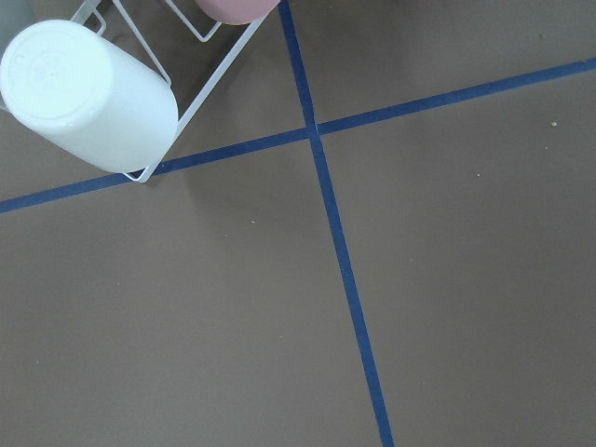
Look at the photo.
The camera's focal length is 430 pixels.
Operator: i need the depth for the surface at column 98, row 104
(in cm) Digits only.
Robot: 21.3
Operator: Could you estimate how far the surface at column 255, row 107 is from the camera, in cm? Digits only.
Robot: 36.8
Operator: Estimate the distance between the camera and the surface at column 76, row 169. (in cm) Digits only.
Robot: 37.3
